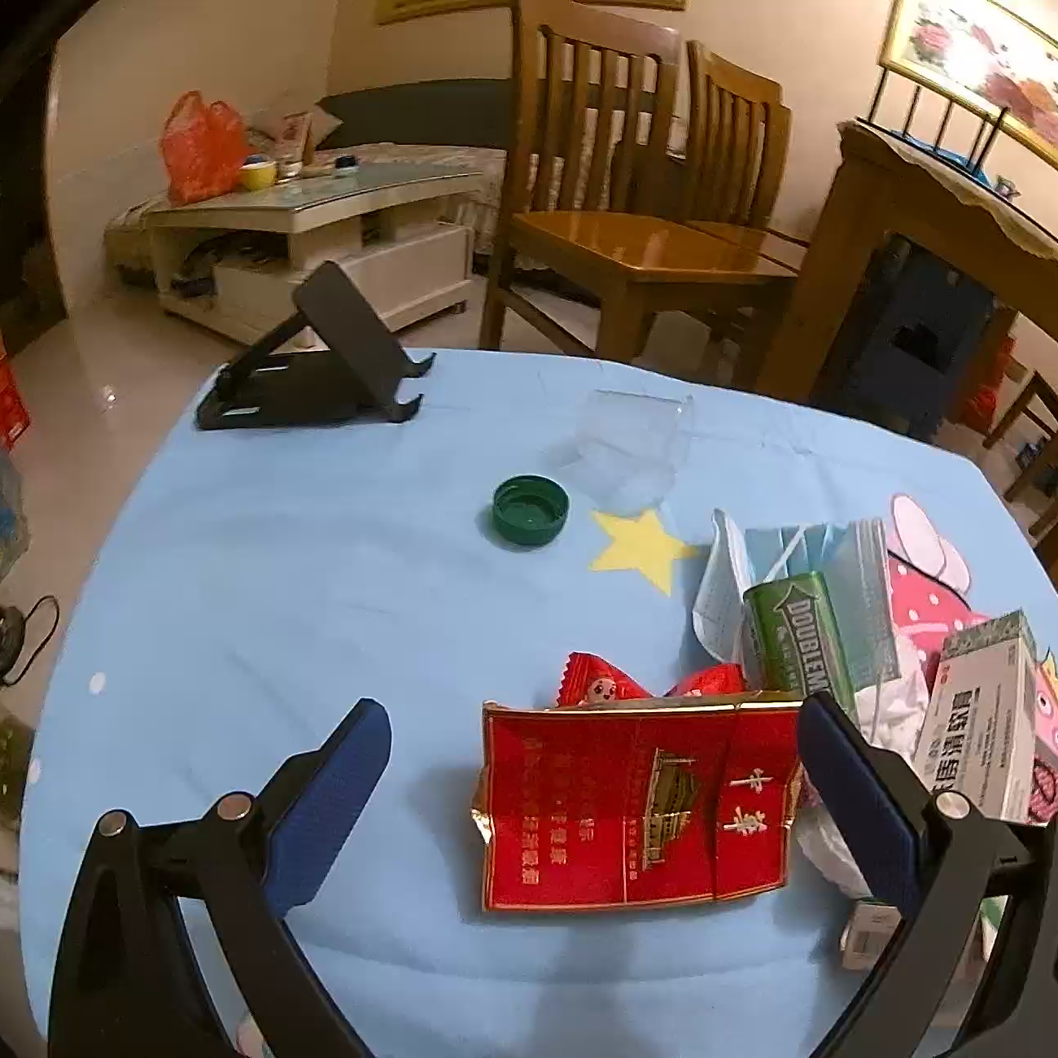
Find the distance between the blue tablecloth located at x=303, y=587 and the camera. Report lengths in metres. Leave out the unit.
0.175
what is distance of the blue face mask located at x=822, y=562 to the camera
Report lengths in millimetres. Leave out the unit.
179
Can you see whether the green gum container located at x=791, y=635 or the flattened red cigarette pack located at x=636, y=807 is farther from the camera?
green gum container
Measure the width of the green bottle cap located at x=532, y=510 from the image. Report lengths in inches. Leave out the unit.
1.3
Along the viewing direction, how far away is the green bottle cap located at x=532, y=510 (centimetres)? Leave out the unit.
21.5
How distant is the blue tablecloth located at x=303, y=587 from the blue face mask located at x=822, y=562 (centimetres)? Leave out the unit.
20.4
